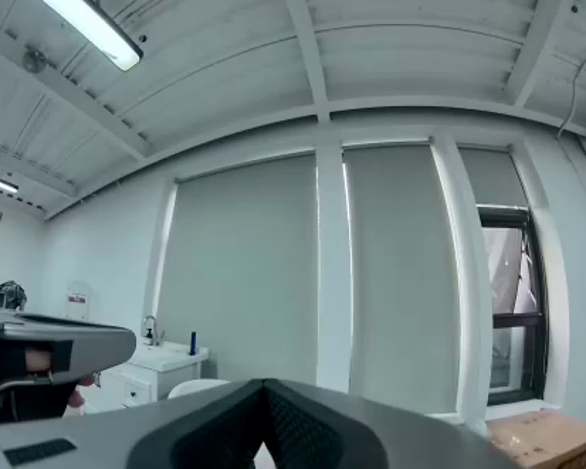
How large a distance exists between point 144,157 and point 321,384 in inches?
106.71

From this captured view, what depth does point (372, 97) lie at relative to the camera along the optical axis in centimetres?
155.8

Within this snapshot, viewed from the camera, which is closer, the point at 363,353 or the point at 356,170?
the point at 363,353

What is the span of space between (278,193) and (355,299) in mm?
1067

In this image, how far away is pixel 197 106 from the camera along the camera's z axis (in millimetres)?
1785

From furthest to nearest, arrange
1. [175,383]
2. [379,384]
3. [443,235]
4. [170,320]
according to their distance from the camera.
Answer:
[170,320]
[443,235]
[379,384]
[175,383]

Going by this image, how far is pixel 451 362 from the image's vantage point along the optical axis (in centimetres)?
111.7

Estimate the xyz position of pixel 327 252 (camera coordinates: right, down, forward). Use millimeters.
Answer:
(230, 121, 1442)

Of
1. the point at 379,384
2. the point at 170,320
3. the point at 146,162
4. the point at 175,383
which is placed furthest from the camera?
the point at 146,162

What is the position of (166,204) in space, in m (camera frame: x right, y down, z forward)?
(-1.332, -0.360, 2.081)

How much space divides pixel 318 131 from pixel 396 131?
2.098 ft

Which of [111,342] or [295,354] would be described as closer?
[111,342]

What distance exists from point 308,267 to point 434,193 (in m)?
1.143

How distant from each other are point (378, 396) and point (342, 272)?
2.842ft

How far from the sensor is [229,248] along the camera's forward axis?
5.821ft

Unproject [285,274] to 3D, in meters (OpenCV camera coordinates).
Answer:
(-0.050, 0.295, 1.583)

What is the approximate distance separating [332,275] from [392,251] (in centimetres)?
48.3

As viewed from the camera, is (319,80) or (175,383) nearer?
(175,383)

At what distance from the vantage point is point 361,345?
50.83 inches

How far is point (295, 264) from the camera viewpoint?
5.234 ft

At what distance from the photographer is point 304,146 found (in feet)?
6.316

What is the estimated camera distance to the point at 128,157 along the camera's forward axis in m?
2.212

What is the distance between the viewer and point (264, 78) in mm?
1614
